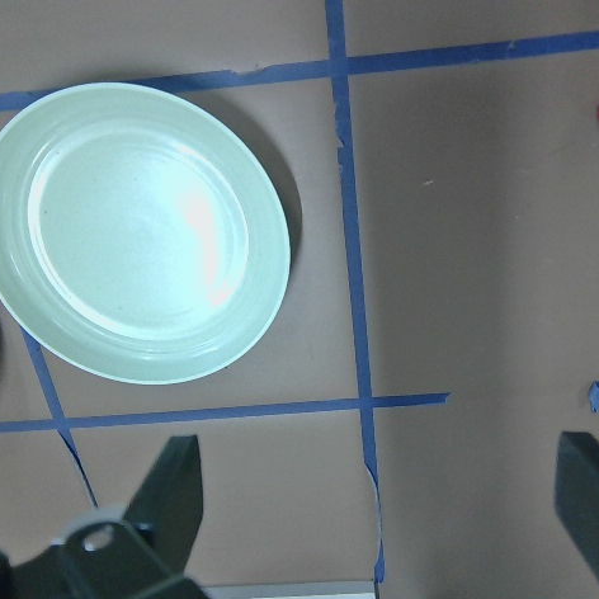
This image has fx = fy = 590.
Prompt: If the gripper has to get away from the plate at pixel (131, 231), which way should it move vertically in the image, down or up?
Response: down

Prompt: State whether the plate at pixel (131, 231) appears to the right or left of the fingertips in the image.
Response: left

